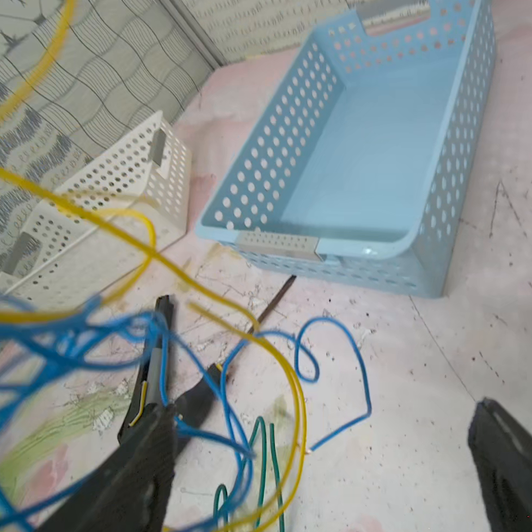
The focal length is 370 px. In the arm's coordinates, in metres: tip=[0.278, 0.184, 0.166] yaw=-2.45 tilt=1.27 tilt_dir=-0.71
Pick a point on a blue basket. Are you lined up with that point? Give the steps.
Blue basket: pixel (338, 197)
Going straight down, the gripper lands at: (460, 508)
Offset right in the picture ≈ -0.061 m
Offset up in the picture ≈ 0.240 m
Picture right, in the arm's axes = (cos(yaw), sin(yaw)) = (cos(-2.45), sin(-2.45)) = (-0.770, -0.638)
Picture up, in the arm's axes = (-sin(yaw), cos(yaw)) = (0.638, -0.770)
Move = offset right × picture right + offset up × picture up = -0.061 × (-0.770, -0.638) + 0.240 × (0.638, -0.770) = (0.200, -0.146) m
New position = tip + move = (0.278, 0.184) + (0.200, -0.146) = (0.478, 0.038) m
Distance to move = √(0.200² + (-0.146)²) = 0.248 m
Lined up (within 0.02 m)? 0.248 ≥ 0.02, so no
